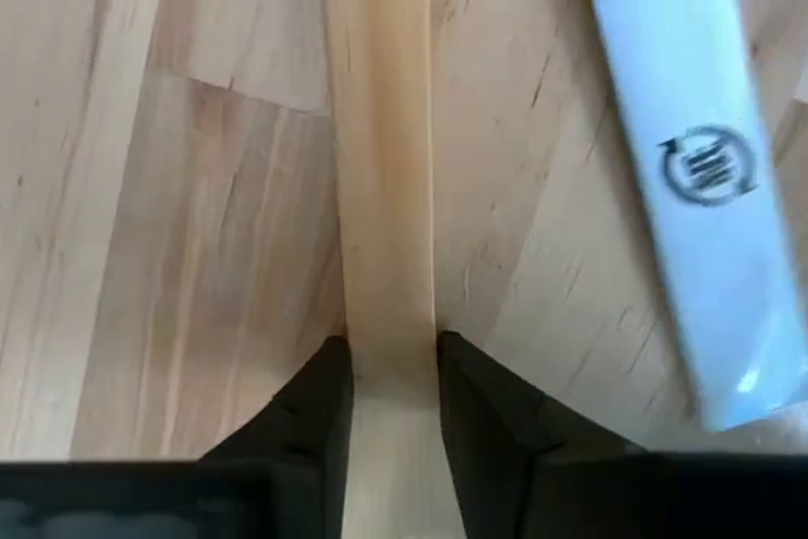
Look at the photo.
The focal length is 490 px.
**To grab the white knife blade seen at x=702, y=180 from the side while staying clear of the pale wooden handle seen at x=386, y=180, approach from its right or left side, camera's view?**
right

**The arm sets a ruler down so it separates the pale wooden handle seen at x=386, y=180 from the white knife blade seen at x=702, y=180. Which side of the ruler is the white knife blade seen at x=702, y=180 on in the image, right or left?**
right

